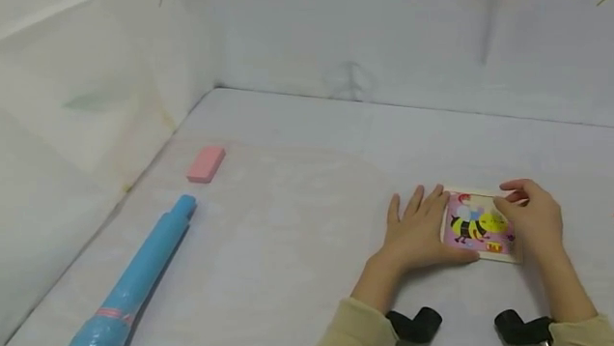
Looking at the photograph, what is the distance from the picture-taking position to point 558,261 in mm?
432

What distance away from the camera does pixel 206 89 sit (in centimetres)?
81.0

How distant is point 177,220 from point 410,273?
30.0 centimetres

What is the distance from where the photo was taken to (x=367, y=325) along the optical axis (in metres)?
0.443

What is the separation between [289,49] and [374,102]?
172 mm

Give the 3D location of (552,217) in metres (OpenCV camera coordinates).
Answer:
(0.277, 0.061, 0.464)

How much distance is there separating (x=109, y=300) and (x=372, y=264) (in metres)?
0.277

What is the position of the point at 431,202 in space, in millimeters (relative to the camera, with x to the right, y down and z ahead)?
(162, 46, 568)

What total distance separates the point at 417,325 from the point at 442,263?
0.085 metres

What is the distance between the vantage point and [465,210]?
56.8 cm

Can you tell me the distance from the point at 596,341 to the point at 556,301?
55mm

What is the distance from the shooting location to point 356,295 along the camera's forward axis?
18.97 inches

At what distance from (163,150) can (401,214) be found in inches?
15.09

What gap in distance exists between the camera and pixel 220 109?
78.4cm

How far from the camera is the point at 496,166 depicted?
0.610 m

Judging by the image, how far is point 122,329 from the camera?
1.761 ft

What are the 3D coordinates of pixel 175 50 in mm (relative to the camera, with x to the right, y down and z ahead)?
(-182, -197, 685)

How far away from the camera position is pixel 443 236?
54.6 cm
